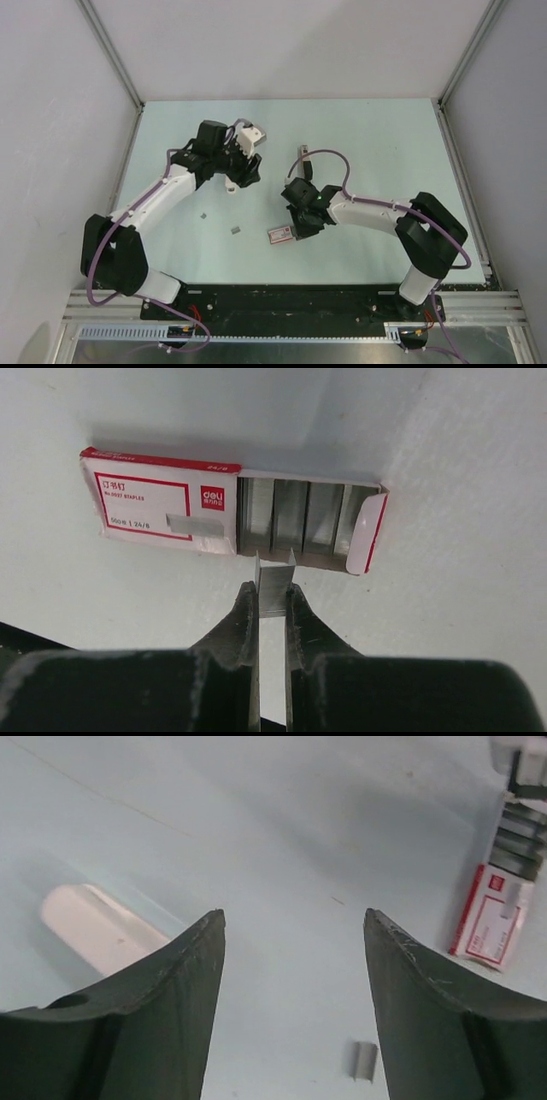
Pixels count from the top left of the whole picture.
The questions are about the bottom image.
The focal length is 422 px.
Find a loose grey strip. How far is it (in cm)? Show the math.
Pixel: (363, 1060)
Endpoints: (363, 1078), (367, 1042)
Size in the image = √((367 − 363)² + (1078 − 1042)²) = 36 px
True size ≈ 2.6 cm
Distance = focal length × true size ÷ size in the image = 422 × 2.6 ÷ 36 = 30.5 cm
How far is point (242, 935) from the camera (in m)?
0.293
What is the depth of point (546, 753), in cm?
13.9
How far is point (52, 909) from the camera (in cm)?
25.3
